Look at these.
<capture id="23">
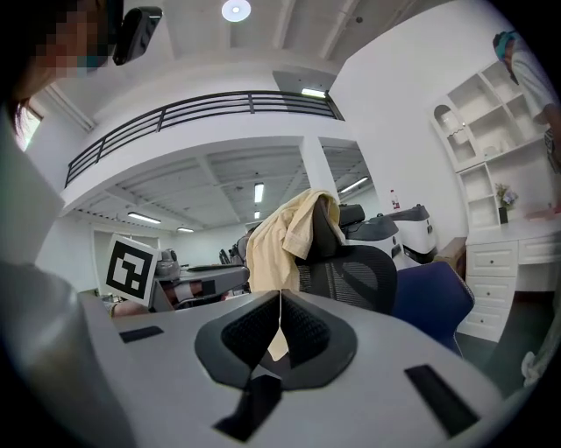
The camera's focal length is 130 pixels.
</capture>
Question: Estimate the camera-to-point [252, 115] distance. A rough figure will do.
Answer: Point [252, 115] sits about 1.5 metres away.

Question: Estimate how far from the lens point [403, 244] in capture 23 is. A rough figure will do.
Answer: Point [403, 244] in capture 23 sits about 0.8 metres away.

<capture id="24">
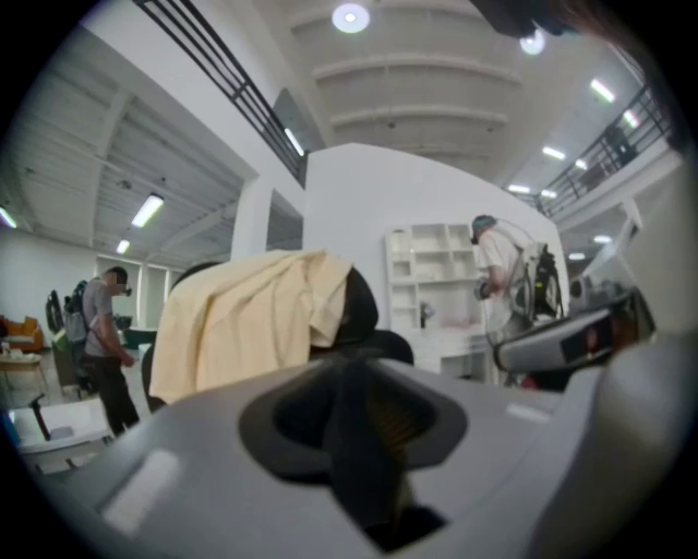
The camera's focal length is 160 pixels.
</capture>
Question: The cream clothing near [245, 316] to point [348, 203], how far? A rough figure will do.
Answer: Around 2.3 metres, point to point.

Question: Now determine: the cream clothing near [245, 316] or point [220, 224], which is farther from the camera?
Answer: It's point [220, 224].

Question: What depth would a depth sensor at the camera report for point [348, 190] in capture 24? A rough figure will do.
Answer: It's 2.2 metres away.

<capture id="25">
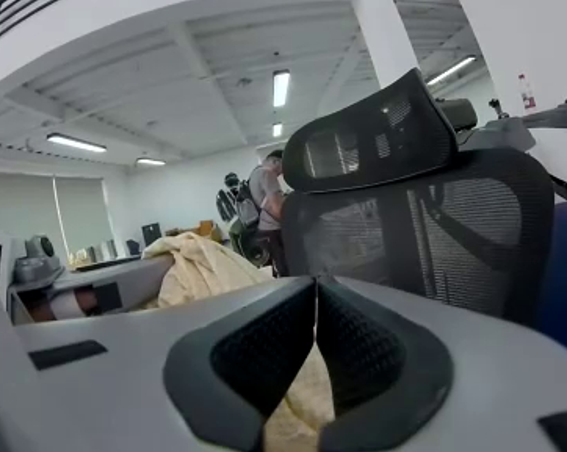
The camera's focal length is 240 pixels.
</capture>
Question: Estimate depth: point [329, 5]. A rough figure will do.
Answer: The depth is 1.5 metres.

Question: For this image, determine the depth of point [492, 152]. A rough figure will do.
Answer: The depth is 0.2 metres.

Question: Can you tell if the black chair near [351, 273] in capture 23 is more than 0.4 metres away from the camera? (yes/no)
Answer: No.

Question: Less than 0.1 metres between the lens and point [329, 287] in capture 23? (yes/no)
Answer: No.

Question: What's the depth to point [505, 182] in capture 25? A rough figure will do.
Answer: Roughly 0.2 metres from the viewpoint.

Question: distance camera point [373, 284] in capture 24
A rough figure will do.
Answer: Depth: 1.9 metres.

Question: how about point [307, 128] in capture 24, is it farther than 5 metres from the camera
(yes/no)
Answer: No.

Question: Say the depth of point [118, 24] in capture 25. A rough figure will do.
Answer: Around 1.1 metres.

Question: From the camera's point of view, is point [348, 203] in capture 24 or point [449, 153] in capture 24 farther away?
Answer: That's point [449, 153] in capture 24.

